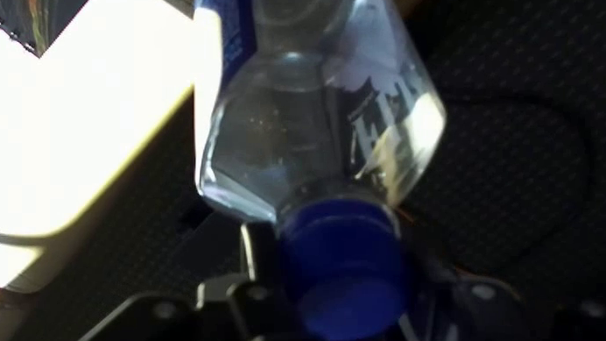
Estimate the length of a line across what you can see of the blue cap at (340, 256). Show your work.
True span ~ 3.5 cm
Edges: (322, 201), (367, 336)
Apparent span = sqrt((367 - 322)**2 + (336 - 201)**2) = 142 px
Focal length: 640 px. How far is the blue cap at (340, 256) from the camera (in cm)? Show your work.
Distance from the camera = focal length * true span / apparent span = 640 * 3.5 / 142 = 15.8 cm
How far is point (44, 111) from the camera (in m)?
0.61
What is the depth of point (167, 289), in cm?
145.4
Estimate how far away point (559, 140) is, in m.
1.14
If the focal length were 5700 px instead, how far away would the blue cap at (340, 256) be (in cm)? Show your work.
Distance from the camera = focal length * true span / apparent span = 5700 * 3.5 / 142 = 140.5 cm
